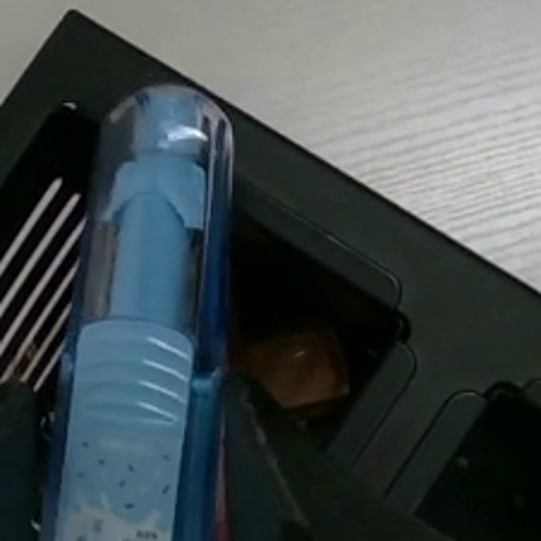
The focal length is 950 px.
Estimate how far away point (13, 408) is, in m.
0.129
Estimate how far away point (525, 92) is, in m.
0.289
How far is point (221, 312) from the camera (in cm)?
14.6
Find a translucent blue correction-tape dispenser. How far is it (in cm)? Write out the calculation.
Pixel: (140, 341)
Edges: (62, 357), (224, 375)
Size in the image = √((224 - 62)² + (375 - 357)²) = 163 px
Physical size ≈ 2.4 cm
Distance = focal length × physical size / size in the image = 950 × 2.4 / 163 = 14.0 cm
